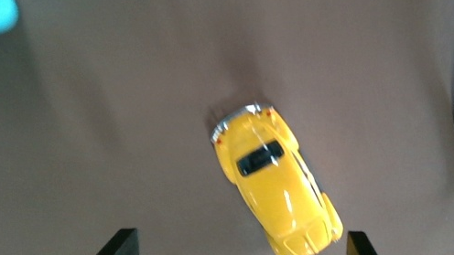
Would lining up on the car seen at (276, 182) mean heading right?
Yes.
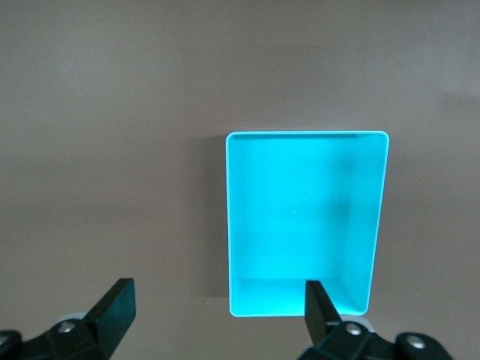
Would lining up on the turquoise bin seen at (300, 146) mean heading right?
Yes.
